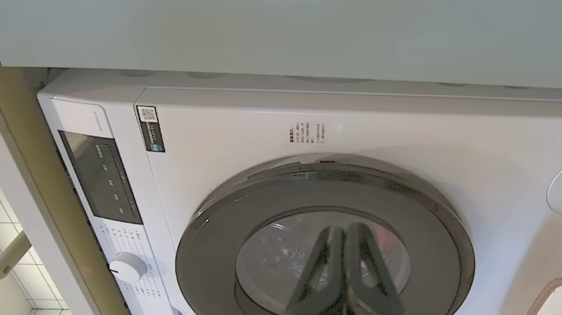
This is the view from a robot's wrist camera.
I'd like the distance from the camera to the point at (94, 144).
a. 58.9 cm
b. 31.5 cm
a.
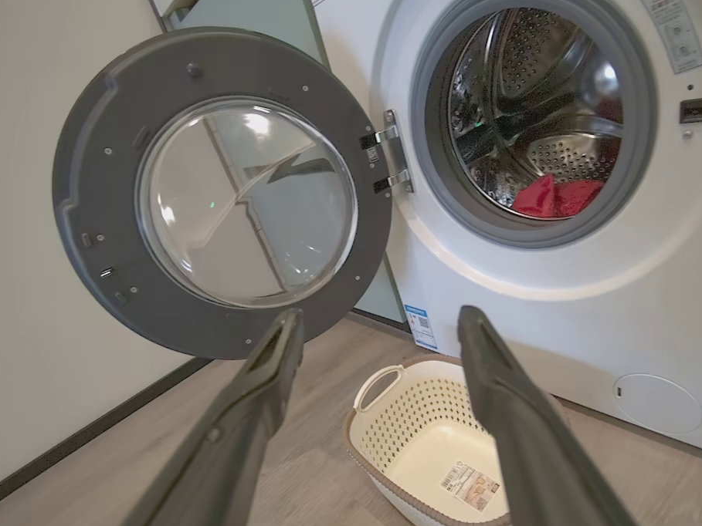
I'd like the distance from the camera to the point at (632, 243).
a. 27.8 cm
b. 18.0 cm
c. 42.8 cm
c.
